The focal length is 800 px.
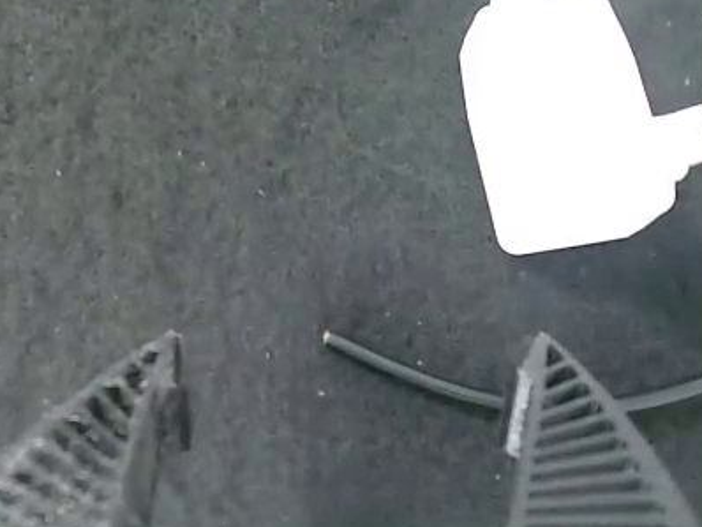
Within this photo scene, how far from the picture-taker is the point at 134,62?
17.6 cm

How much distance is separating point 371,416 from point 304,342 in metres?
0.020

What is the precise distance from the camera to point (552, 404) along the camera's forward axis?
0.115 metres

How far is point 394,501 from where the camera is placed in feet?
0.516

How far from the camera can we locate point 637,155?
0.495ft

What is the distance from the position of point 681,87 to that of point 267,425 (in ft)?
0.369

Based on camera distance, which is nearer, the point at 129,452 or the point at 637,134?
the point at 129,452

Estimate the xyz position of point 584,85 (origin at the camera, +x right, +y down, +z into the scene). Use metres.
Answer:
(0.043, -0.033, 0.156)

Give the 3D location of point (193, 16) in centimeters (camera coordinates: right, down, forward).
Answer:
(-3.6, -5.6, 17.9)

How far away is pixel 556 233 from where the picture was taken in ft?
0.534

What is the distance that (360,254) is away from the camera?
0.168 m

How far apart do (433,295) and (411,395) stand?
0.021 meters

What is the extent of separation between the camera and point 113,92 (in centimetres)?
17.5

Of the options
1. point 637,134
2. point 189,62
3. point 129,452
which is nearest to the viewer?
point 129,452

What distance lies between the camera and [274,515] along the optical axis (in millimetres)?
156

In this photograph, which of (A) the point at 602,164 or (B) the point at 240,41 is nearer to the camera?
(A) the point at 602,164

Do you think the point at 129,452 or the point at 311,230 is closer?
the point at 129,452

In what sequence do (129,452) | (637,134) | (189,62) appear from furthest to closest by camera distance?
(189,62) → (637,134) → (129,452)

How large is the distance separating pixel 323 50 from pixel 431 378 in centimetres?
7.5

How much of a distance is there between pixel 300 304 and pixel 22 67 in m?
0.084

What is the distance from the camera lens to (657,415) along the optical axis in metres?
0.163

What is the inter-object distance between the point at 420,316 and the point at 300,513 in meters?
0.046

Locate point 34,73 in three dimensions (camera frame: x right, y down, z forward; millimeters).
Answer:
(-72, -43, 175)
